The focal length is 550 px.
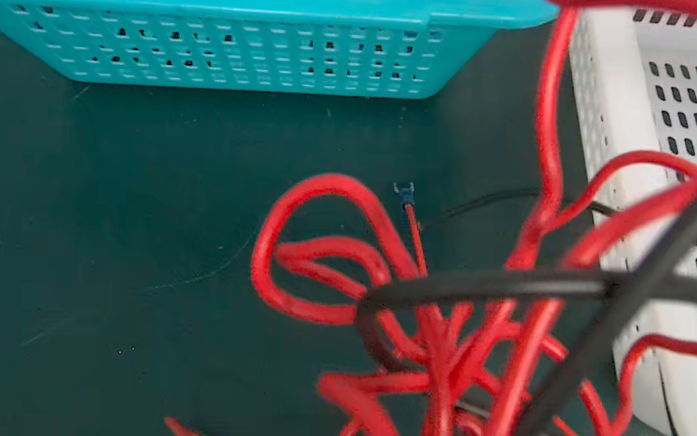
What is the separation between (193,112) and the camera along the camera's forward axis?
11.18 inches

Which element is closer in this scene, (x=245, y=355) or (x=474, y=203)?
(x=245, y=355)

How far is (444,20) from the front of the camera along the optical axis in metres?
0.18

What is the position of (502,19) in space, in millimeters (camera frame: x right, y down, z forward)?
(54, -65, 183)

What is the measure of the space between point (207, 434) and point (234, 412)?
1.2 cm

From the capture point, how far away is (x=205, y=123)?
11.11 inches

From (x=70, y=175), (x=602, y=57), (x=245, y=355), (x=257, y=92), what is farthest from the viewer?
(x=257, y=92)

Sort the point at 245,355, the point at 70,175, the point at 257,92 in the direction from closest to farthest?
the point at 245,355 < the point at 70,175 < the point at 257,92

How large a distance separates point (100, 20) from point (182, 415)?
14.6 cm

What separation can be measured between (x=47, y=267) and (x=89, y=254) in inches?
0.65

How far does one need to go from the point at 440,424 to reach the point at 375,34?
0.534ft

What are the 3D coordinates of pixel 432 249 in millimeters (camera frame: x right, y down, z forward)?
(41, 13, 261)

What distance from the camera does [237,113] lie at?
11.19 inches

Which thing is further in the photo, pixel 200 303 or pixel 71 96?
pixel 71 96

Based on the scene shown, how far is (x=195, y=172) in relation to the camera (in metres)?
0.27

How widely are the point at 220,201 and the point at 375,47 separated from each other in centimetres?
10.0

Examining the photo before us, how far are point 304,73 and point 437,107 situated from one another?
0.08 m

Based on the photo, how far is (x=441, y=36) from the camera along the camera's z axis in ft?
0.71

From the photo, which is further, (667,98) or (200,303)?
(667,98)

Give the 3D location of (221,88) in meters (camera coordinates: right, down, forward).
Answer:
(-0.062, -0.061, 0.278)

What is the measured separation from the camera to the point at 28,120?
27.8 cm

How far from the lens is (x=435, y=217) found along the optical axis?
0.27 meters

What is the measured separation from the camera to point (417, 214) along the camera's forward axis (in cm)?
26.7
